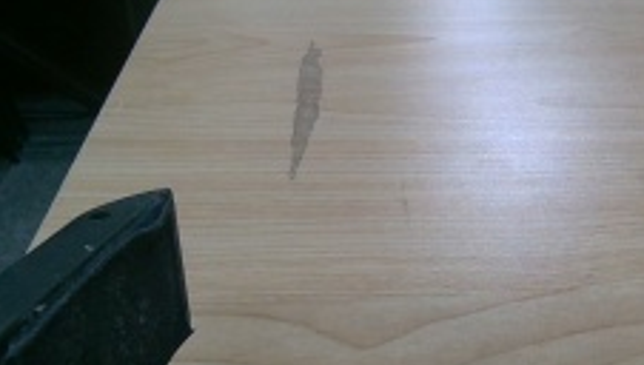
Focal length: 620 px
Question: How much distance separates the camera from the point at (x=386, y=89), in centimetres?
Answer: That's 24.1 centimetres.

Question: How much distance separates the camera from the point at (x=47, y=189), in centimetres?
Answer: That's 127.0 centimetres.

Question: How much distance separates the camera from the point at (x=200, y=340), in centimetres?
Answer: That's 15.6 centimetres.

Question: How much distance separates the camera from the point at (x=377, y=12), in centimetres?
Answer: That's 29.5 centimetres.

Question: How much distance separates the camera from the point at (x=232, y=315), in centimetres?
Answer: That's 16.1 centimetres.

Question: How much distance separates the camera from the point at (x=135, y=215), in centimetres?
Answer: That's 8.8 centimetres.

